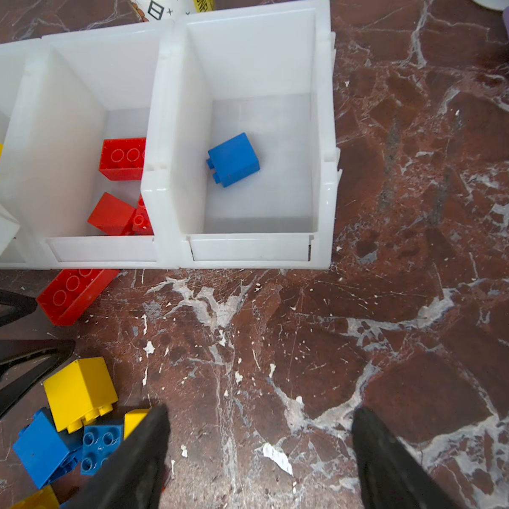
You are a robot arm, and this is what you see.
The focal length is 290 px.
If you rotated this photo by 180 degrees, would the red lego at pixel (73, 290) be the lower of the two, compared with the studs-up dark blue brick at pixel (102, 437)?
yes
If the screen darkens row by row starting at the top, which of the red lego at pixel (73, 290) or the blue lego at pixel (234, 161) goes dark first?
the blue lego
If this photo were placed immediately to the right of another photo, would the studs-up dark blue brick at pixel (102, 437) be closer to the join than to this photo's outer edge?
yes
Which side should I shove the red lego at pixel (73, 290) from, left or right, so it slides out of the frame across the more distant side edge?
left
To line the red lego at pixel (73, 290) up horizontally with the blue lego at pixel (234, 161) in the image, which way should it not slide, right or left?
left
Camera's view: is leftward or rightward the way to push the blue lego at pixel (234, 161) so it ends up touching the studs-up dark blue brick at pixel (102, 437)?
leftward
